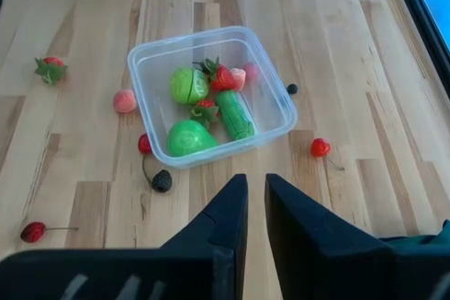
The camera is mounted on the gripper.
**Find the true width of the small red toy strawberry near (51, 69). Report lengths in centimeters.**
3.9 centimeters

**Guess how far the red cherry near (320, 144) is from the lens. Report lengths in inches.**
15.4 inches

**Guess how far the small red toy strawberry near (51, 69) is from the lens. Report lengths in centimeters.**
40.0 centimeters

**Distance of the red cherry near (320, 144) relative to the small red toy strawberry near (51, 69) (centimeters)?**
37.4 centimeters

